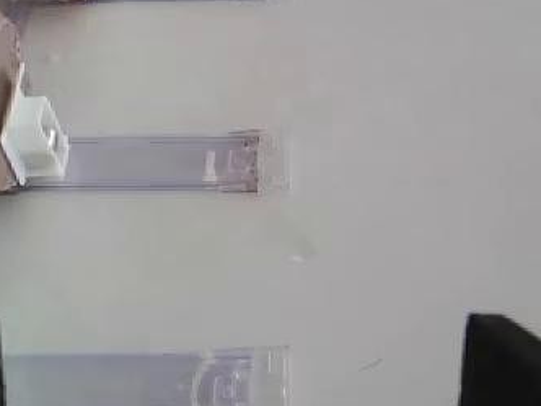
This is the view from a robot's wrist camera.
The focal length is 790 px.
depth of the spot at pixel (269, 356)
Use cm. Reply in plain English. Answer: In camera coordinates, the spot at pixel (269, 356) has a depth of 31.1 cm.
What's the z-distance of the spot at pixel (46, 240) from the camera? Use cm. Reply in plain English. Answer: From the lens, the spot at pixel (46, 240) is about 34.6 cm away.
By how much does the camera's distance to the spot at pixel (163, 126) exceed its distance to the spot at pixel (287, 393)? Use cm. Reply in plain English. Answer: Seen from the camera, the spot at pixel (163, 126) lies further off than the spot at pixel (287, 393) by about 8.8 cm.
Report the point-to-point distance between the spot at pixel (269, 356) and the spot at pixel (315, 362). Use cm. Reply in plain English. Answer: The spot at pixel (315, 362) lies at a distance from the spot at pixel (269, 356) of about 1.8 cm.
